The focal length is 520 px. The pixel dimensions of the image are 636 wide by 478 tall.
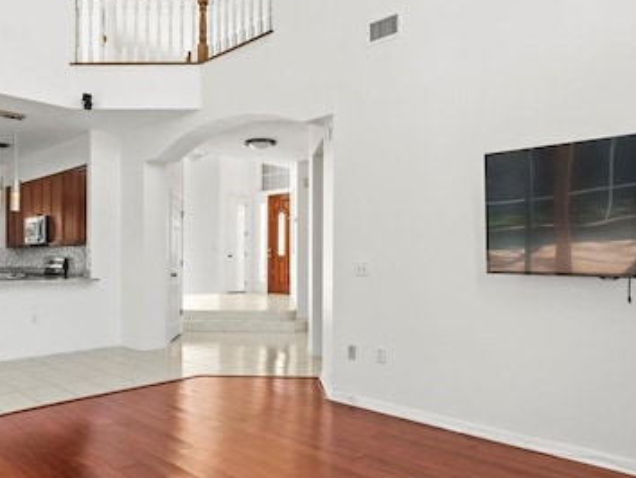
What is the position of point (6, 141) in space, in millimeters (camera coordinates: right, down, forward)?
(-4543, -1427, 7145)

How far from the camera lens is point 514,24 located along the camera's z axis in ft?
12.1

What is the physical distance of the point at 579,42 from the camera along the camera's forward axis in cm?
344

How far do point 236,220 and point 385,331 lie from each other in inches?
342

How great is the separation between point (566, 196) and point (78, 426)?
141 inches

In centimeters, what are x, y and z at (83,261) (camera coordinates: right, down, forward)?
(-332, 32, 699)

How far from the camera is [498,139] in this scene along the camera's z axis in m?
3.74

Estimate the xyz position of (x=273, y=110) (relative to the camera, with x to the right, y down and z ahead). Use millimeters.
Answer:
(-449, -1222, 5048)

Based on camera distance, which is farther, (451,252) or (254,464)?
(451,252)

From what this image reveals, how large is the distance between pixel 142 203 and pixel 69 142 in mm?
1743

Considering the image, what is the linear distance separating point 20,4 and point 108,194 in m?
2.46

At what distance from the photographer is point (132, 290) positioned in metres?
6.71

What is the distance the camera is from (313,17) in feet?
15.5

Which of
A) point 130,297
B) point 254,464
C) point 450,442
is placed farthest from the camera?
point 130,297

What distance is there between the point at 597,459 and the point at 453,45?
2848mm

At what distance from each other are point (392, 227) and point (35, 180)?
20.5ft

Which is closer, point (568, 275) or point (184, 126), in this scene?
point (568, 275)

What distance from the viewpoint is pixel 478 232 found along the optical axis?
12.5 ft

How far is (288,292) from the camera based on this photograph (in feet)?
41.1

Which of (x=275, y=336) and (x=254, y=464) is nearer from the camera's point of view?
(x=254, y=464)

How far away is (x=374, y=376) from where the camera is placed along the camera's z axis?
4.32 m

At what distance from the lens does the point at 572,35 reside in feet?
11.4

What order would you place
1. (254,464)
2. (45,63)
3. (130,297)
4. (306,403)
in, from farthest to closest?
(130,297), (45,63), (306,403), (254,464)
